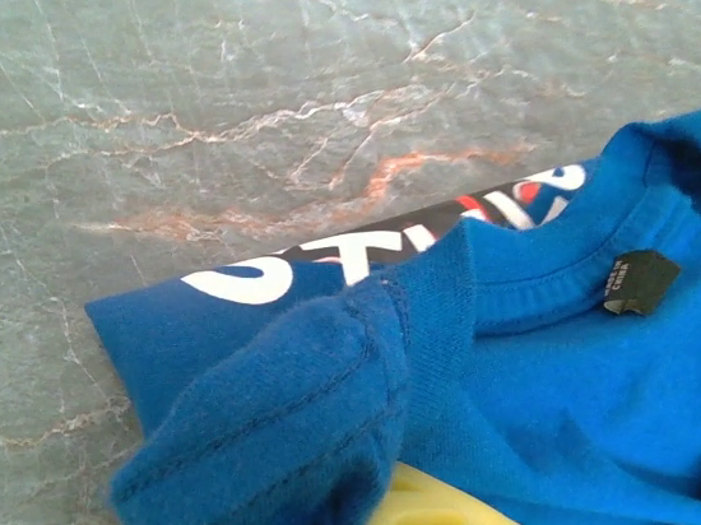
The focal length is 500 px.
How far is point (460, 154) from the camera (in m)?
0.199
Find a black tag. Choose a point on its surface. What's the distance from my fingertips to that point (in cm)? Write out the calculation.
Where the fingertips would meet: at (339, 492), depth ≈ 9.4 cm
Black tag: at (639, 278), depth ≈ 11.6 cm
Ahead = object depth - fingertip depth = 11.6 - 9.4 = 2.2 cm
Right of the fingertips ≈ 7.0 cm
Down from the fingertips ≈ -4.1 cm
Distance = sqrt(ahead^2 + right^2 + down^2) = sqrt(2.2^2 + 7.0^2 + (-4.1)^2) = 8.4 cm
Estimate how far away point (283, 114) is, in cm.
17.2
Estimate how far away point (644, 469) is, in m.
0.124
